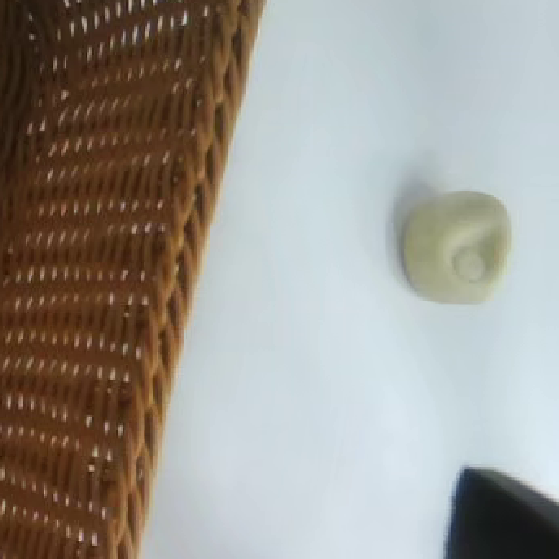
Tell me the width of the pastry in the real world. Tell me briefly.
About 5.7 centimetres, judging by the image.
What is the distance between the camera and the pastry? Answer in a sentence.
Its depth is about 44.4 centimetres.
